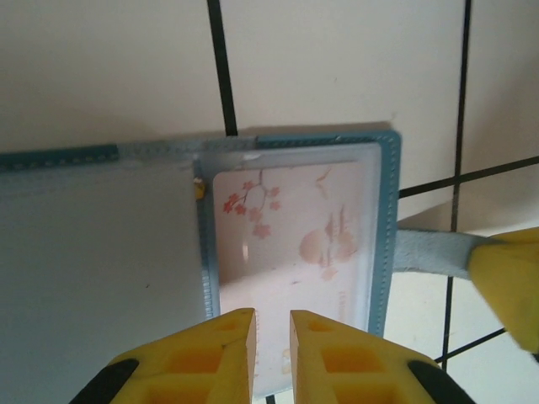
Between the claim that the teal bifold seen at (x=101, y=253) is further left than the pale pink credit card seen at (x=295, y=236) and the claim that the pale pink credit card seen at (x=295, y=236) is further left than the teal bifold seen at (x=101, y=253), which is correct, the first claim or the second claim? the first claim
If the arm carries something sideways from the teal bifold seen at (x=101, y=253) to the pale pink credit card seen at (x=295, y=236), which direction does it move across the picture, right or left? right
